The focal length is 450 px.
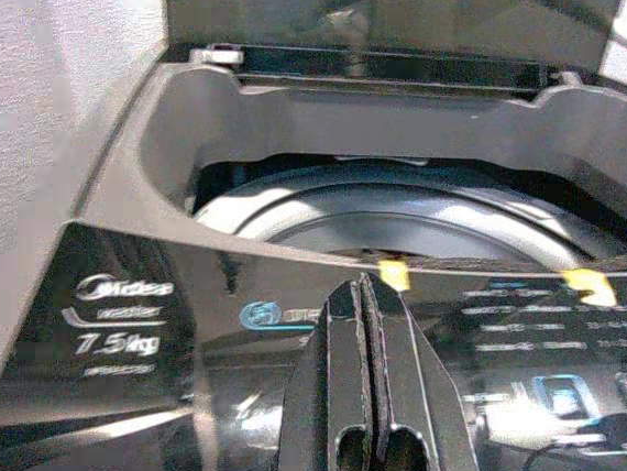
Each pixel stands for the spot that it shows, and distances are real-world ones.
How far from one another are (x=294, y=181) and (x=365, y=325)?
0.411 meters

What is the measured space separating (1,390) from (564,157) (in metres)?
0.483

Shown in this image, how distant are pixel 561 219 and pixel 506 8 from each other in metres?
0.219

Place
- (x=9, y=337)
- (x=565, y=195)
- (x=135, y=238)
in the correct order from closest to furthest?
1. (x=9, y=337)
2. (x=135, y=238)
3. (x=565, y=195)

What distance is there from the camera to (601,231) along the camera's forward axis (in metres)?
0.444

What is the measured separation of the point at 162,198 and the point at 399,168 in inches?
13.99

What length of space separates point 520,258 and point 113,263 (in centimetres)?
45.2

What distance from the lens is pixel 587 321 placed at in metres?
0.172

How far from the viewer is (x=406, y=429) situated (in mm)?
67

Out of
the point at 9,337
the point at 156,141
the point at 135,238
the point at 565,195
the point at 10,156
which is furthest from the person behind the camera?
the point at 565,195

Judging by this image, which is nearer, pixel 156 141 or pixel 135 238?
pixel 135 238

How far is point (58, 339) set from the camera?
133 millimetres

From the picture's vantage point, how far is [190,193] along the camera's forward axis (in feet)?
1.135

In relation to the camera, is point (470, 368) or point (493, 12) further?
point (493, 12)

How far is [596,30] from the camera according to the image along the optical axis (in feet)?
1.441

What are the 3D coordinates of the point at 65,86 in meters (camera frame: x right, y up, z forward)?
(-0.298, 0.179, 0.529)

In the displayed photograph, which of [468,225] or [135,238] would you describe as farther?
[468,225]

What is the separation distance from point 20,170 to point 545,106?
507 mm

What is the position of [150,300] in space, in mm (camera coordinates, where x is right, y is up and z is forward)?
(-55, -22, 150)

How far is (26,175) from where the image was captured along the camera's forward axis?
43.8 centimetres

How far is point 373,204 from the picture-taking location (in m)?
0.535

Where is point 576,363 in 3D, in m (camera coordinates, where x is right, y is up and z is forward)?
(0.090, -0.044, 0.156)

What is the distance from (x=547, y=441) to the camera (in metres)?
0.132
